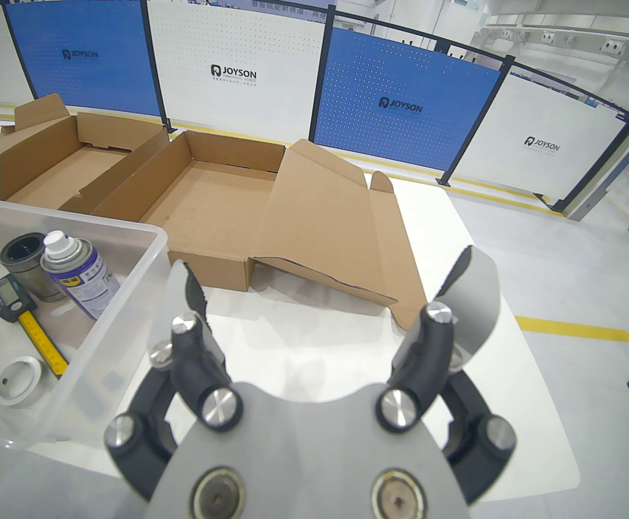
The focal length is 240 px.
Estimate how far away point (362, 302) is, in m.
0.338
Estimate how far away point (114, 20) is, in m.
1.708
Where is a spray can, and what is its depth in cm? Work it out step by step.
Position in the image: (72, 262)
Edge pixels: (61, 286), (97, 251)
Size in pixels = √((97 − 61)² + (286 − 251)²) = 50 px
Physical size ≈ 4.5 cm
Distance from the camera = focal length × physical size ÷ size in pixels = 240 × 4.5 ÷ 50 = 21.6 cm
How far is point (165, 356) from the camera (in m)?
0.078
